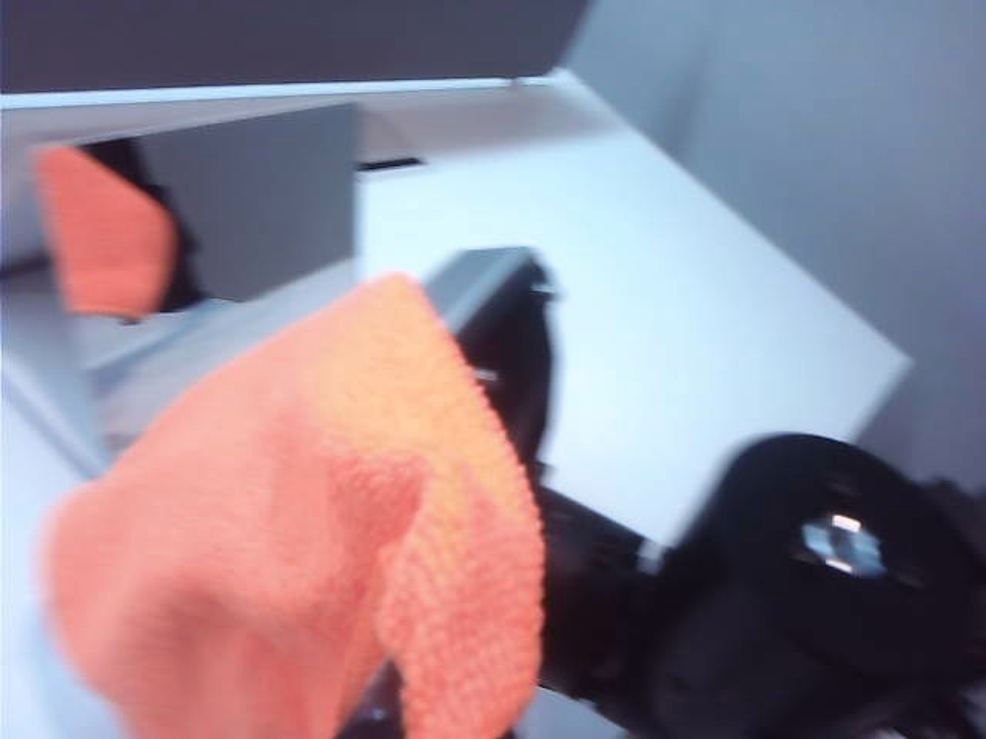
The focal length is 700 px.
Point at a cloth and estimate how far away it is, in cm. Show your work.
Pixel: (111, 234)
Opposite edges: (49, 239), (171, 220)
Apparent size = √((171 − 49)² + (239 − 220)²) = 123 px
Physical size ≈ 5.9 cm
Depth = focal length × physical size / apparent size = 700 × 5.9 / 123 = 33.6 cm
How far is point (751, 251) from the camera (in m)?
1.09
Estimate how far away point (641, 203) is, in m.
1.04
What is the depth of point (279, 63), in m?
0.77
